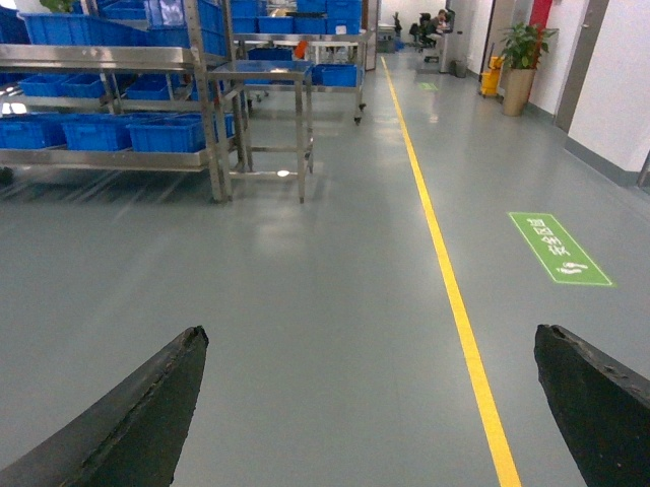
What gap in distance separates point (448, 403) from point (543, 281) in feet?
3.013

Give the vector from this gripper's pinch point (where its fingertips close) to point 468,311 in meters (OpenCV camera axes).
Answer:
(0.560, 0.230, 1.599)

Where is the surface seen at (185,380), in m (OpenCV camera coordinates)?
(-0.031, 0.027, 0.086)

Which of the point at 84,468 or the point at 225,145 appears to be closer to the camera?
the point at 84,468

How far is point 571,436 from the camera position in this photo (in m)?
0.087

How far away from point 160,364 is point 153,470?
0.063ft

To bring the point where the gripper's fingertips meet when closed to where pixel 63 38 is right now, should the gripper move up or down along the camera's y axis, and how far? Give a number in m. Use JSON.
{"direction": "up", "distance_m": 1.133}

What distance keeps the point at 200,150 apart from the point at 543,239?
204.9cm

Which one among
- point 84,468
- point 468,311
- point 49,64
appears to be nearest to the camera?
point 84,468

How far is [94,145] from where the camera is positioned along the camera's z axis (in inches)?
95.23

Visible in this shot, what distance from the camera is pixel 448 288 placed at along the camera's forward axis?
1.837 meters

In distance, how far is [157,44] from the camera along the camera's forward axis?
98.25 inches

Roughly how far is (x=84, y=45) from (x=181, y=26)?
0.565 metres

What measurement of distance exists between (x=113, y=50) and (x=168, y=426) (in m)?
2.495

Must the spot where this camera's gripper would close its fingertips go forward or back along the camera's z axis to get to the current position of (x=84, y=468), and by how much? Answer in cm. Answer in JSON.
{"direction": "back", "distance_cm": 4.2}

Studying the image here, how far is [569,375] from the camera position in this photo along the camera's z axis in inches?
3.42

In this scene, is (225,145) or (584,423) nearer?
(584,423)

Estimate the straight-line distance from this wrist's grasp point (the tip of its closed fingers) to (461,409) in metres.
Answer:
1.335

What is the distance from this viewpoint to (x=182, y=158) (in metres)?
2.347

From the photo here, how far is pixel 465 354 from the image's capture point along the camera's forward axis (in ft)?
4.879

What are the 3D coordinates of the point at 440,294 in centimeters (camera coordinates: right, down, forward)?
(47.6, 19.1, 179.9)

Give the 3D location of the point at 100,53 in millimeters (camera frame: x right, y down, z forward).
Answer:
(-1182, -1014, 2077)

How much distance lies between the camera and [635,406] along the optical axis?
72mm

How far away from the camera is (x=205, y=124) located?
2377mm

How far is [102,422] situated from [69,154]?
2800 millimetres

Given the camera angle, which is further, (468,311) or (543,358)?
(468,311)

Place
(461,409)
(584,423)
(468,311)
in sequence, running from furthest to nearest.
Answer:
1. (468,311)
2. (461,409)
3. (584,423)
